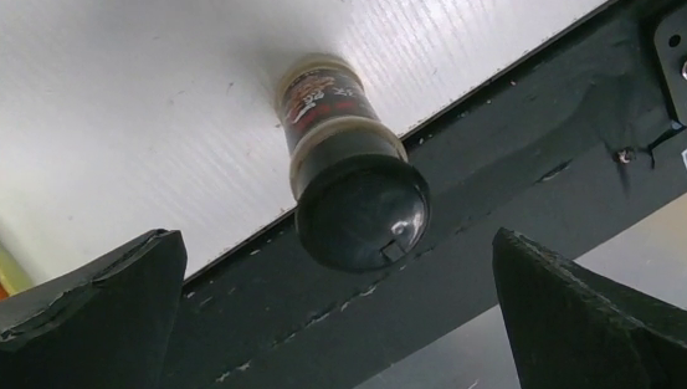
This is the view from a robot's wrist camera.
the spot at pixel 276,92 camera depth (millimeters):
243
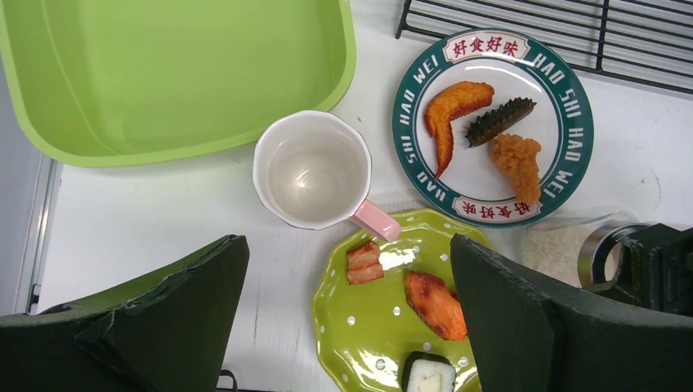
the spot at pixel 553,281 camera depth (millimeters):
94
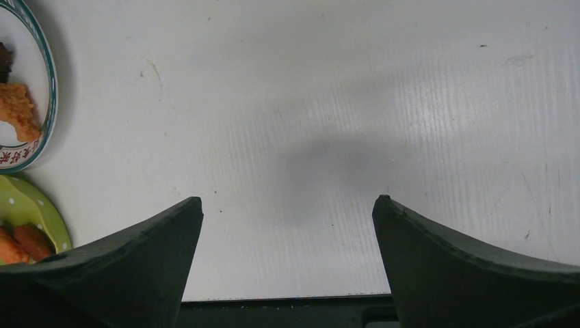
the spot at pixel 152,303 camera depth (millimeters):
96
